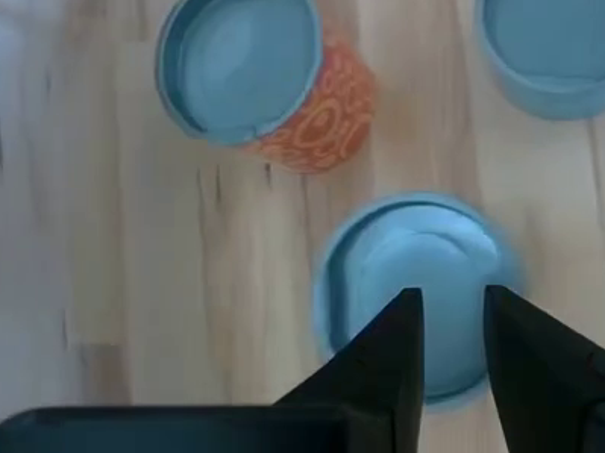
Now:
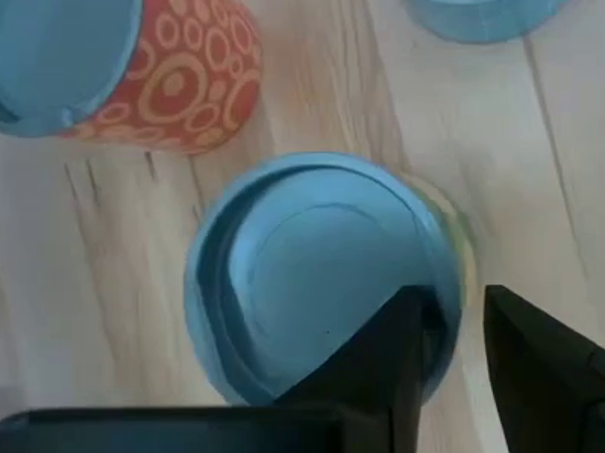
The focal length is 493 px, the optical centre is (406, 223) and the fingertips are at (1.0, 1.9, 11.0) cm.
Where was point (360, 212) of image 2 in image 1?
[450, 240]
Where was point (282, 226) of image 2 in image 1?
[391, 245]
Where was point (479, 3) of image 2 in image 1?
[560, 93]
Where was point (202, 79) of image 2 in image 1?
[337, 118]
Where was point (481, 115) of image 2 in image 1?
[547, 175]
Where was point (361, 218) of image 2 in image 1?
[450, 245]
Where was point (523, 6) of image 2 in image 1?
[593, 98]
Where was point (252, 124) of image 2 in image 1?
[359, 155]
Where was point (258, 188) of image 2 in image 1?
[378, 214]
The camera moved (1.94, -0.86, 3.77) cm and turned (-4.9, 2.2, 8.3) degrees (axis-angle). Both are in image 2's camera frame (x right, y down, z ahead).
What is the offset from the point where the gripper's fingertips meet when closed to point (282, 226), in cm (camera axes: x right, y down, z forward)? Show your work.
In image 1: (391, 245)
Lens distortion: small
Without the rotation = (391, 245) rotated by (4.9, -2.2, -8.3) degrees = (372, 206)
Shift in x = 372 - 282 = 90 px
Pixels from centre = 372 - 406 = -34 px
Depth = (focal length * move right - pixels from centre * move ahead) / shift = (493 * 1.94 - (-34) * 3.77) / 90 = (956.42 - (-128.18)) / 90 = 1084.6 / 90 = 12.1 cm
Right of the camera = (x - centre x) * depth / focal length = (282 - 406) * 12.1 / 493 = -3.0 cm
Down from the camera = (y - centre y) * depth / focal length = (226 - 223) * 12.1 / 493 = 0.1 cm
From the fingertips = (right, down, depth) - fingertips = (-3.0, 0.1, 12.1) - (1.0, 1.9, 11.0) = (-4.0, -1.8, 1.1) cm
Between the fingers? no
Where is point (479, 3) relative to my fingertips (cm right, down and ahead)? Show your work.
In image 1: (560, 93)
Lens distortion: small
Without the rotation = (560, 93) rotated by (4.9, -2.2, -8.3) degrees = (520, 28)
Shift in x = 520 - 479 = 41 px
Pixels from centre = 520 - 406 = 114 px
Depth = (focal length * move right - pixels from centre * move ahead) / shift = (493 * 1.94 - 114 * 3.77) / 41 = (956.42 - 429.78) / 41 = 526.64 / 41 = 12.8 cm
Right of the camera = (x - centre x) * depth / focal length = (479 - 406) * 12.8 / 493 = 1.9 cm
Down from the camera = (y - centre y) * depth / focal length = (3 - 223) * 12.8 / 493 = -5.7 cm
From the fingertips = (right, down, depth) - fingertips = (1.9, -5.7, 12.8) - (1.0, 1.9, 11.0) = (0.9, -7.6, 1.8) cm
Between the fingers? no
